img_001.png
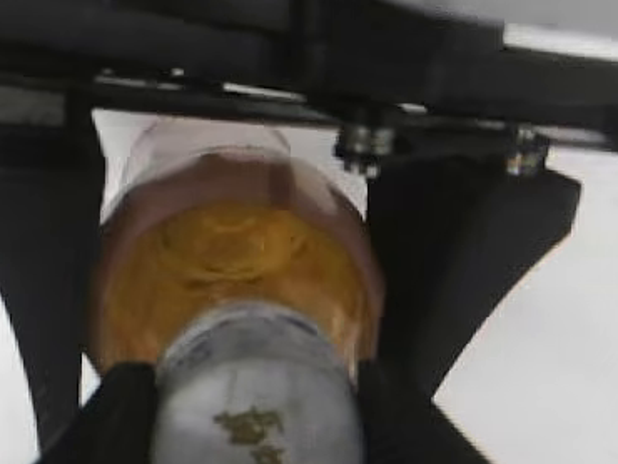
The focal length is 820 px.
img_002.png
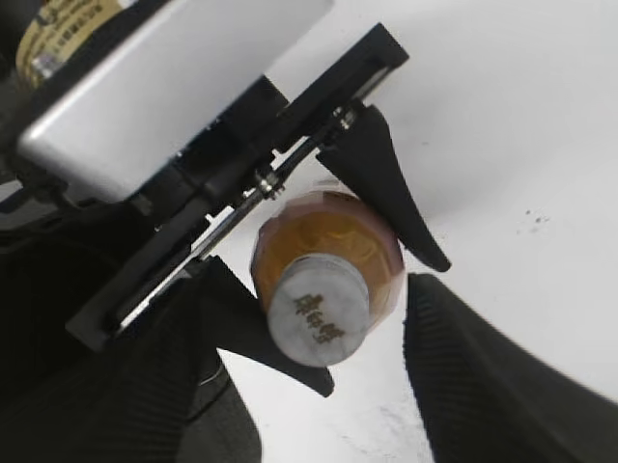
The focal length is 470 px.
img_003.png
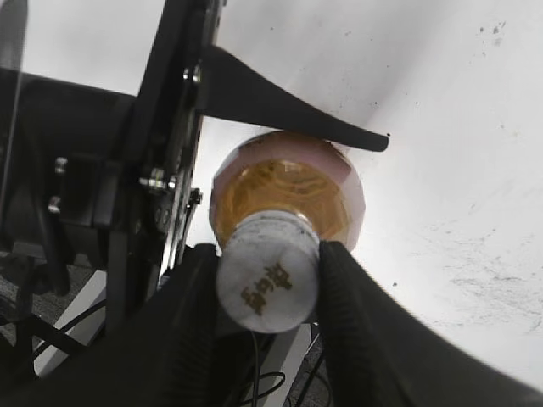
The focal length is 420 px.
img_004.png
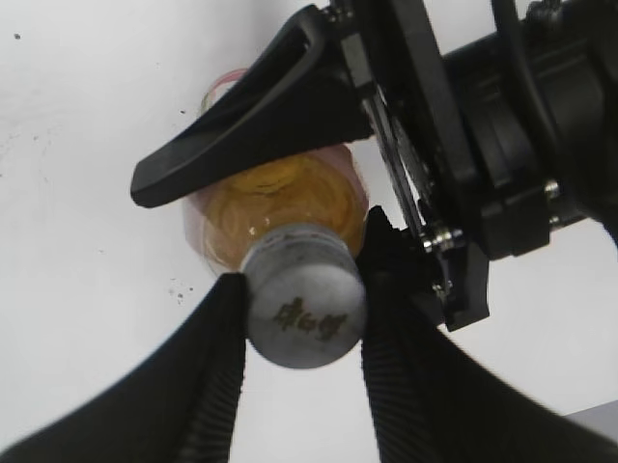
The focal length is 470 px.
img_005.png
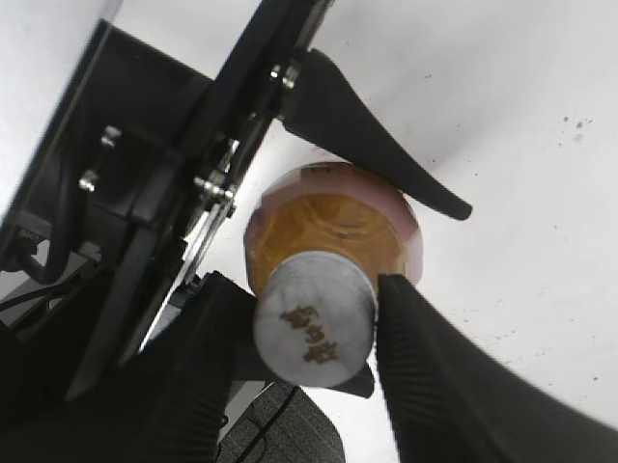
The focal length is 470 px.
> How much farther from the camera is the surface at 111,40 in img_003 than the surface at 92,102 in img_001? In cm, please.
19.1
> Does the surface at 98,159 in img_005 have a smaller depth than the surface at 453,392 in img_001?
yes
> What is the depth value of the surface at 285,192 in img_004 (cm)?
14.4
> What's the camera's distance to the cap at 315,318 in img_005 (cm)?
11.0
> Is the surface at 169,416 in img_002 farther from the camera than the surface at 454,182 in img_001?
no
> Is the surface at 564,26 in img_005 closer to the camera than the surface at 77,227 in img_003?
no
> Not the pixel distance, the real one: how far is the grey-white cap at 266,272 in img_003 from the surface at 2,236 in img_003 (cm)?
9.9
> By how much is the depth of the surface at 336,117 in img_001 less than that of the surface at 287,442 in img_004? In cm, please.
33.8
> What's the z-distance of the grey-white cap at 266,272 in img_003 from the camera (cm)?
11.0
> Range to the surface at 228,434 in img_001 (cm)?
10.5
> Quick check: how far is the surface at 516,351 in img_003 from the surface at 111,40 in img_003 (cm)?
40.3
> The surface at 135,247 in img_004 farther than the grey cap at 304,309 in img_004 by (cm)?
22.5
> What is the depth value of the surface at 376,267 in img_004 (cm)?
18.3
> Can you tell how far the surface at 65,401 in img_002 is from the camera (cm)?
6.9
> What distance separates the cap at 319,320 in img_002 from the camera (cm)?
13.9
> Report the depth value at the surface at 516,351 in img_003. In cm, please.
33.2
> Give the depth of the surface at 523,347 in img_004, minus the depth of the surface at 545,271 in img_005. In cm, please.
16.4
